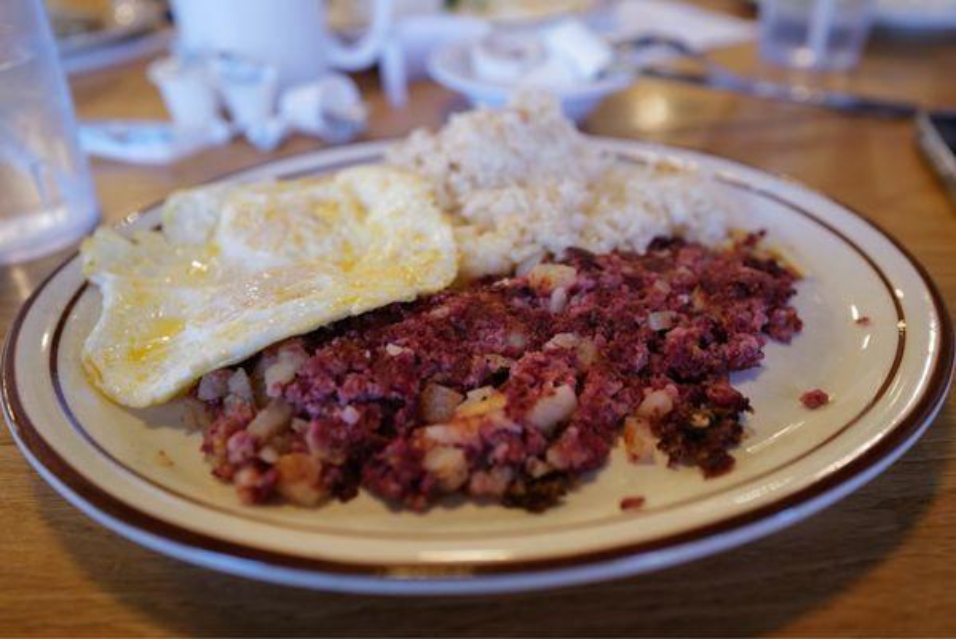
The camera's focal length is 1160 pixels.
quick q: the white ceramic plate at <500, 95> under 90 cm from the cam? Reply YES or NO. YES.
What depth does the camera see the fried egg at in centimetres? 35.8
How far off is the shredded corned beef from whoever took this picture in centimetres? 31.9
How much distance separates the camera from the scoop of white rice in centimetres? 39.4
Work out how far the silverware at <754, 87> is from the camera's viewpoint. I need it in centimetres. 59.6
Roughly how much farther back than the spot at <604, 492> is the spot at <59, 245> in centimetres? 14.2
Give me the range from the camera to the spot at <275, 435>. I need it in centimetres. 31.1
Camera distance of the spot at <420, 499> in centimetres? 29.5
